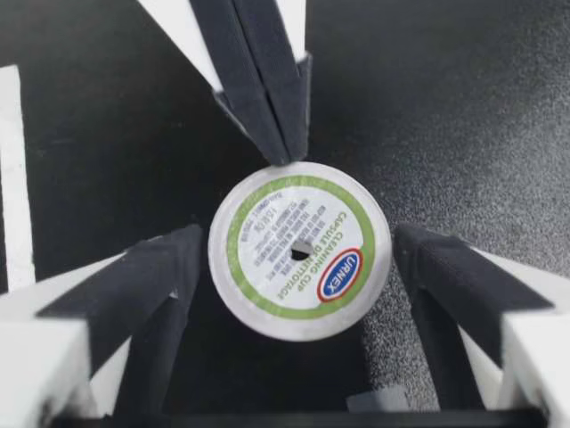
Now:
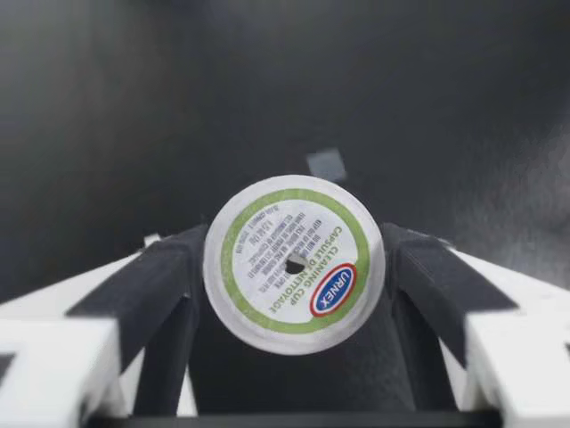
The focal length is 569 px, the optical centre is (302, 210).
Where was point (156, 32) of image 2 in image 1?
out of view
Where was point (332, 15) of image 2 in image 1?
out of view
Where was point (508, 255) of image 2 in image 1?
[520, 130]
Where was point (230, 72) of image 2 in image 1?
out of view
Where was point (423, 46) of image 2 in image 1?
out of view
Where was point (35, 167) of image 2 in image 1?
out of view
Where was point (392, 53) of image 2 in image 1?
out of view
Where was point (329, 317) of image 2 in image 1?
moved
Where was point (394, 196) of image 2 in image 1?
[365, 36]
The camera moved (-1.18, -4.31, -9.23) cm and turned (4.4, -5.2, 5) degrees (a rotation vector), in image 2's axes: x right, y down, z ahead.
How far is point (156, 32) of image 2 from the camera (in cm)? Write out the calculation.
Same point in image 1: out of view, so can't triangulate
Depth: about 35.6 cm
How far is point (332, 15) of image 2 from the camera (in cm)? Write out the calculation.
Same point in image 1: out of view, so can't triangulate
Depth: about 34.4 cm
